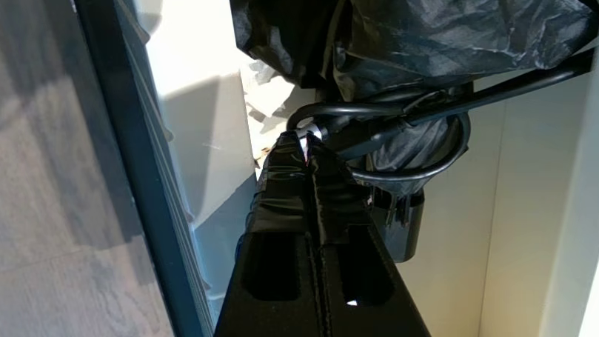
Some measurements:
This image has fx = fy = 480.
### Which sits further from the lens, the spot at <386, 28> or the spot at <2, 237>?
The spot at <2, 237>, by depth.

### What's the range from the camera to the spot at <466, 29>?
Depth: 6.3 in.

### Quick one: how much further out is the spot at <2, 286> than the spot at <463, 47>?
Looks like 15.2 in.

